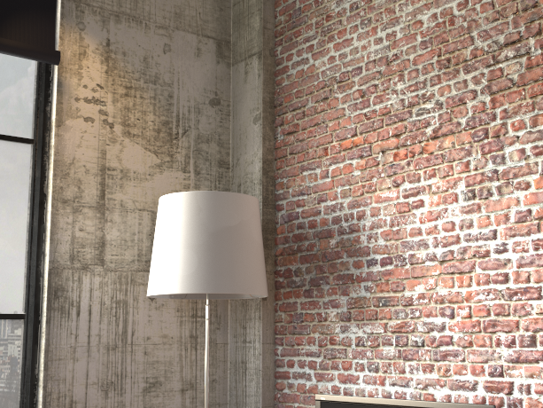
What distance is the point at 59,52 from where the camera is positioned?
471 cm

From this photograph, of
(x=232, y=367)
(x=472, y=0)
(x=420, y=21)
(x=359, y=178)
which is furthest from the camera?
(x=232, y=367)

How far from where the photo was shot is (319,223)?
4.81m

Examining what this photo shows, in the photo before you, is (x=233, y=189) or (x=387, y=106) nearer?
(x=387, y=106)

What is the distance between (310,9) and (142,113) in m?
1.28

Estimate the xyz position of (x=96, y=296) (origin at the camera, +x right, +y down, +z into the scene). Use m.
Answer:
(-1.05, 0.56, 4.79)

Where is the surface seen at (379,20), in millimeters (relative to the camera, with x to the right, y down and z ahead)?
(630, -1065, 4546)

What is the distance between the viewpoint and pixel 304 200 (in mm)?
4941

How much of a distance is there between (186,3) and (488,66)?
2422mm

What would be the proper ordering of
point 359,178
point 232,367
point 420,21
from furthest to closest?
1. point 232,367
2. point 359,178
3. point 420,21

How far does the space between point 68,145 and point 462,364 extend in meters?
2.64

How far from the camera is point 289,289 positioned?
16.4 ft

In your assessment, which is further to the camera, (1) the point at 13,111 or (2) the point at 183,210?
(1) the point at 13,111

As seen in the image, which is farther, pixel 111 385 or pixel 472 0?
pixel 111 385

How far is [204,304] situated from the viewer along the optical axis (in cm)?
521

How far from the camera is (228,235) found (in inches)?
170

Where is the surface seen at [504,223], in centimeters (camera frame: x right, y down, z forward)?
(111, 9, 368)

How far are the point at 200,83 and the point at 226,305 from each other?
5.00 ft

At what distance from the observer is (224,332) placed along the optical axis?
17.3ft

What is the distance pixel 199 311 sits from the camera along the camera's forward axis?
17.0ft

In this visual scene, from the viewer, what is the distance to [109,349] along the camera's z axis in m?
4.79

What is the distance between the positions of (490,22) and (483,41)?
96 mm

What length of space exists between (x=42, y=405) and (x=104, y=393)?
373 mm
